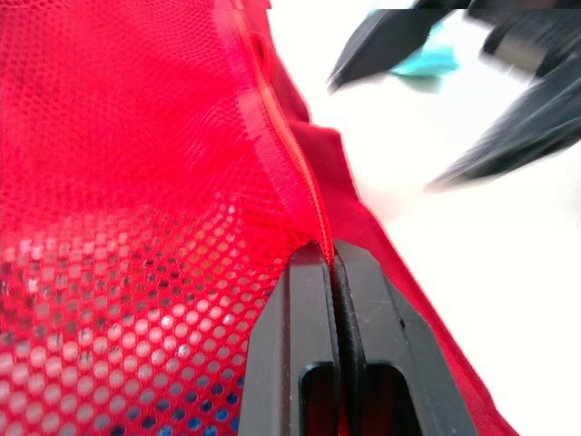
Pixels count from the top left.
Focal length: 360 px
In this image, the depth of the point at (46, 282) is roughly 3.6 inches.
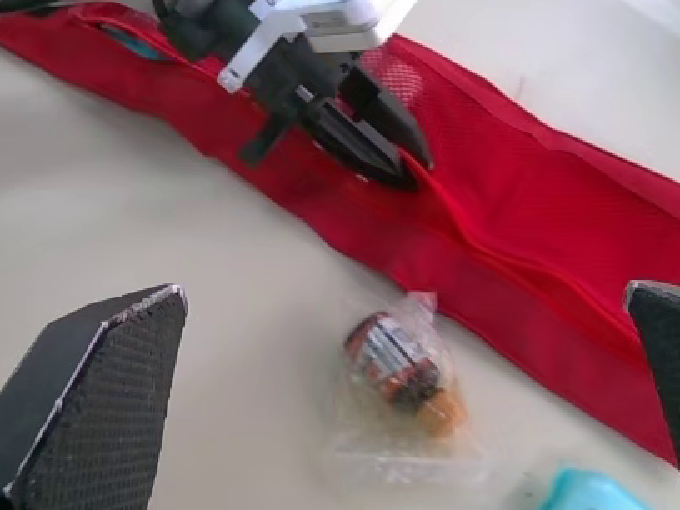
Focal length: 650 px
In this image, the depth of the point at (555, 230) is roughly 14.8 inches.
